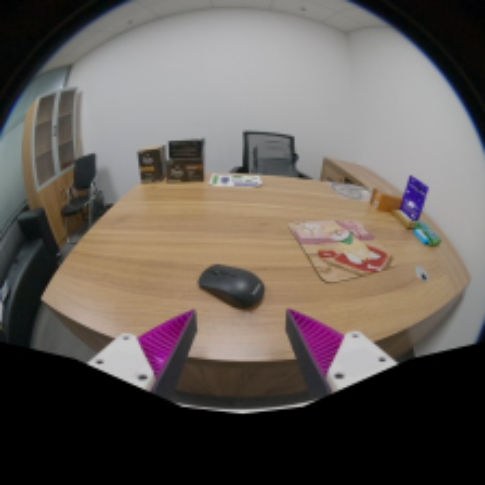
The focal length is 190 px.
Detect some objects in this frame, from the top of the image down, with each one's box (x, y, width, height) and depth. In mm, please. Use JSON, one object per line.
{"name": "black chair", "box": [232, 132, 80, 48], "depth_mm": 1295}
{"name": "dark brown box", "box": [139, 145, 26, 39], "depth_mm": 633}
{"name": "dark brown box", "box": [167, 158, 37, 26], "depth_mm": 661}
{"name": "orange box", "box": [370, 188, 33, 24], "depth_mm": 598}
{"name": "cartoon mouse pad", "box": [290, 221, 102, 60], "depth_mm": 401}
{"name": "black computer mouse", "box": [199, 264, 65, 43], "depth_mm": 280}

